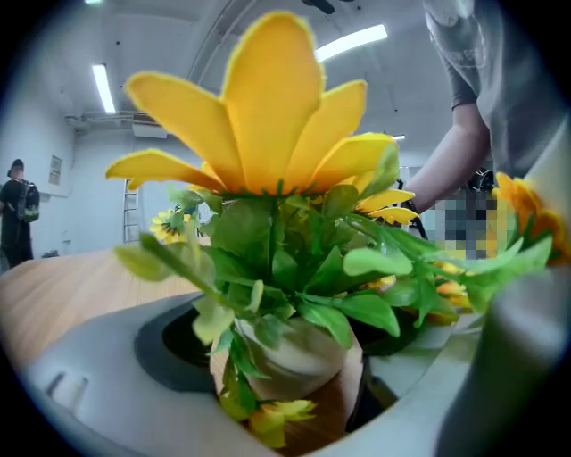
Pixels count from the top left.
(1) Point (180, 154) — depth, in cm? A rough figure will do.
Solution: Roughly 293 cm from the viewpoint.
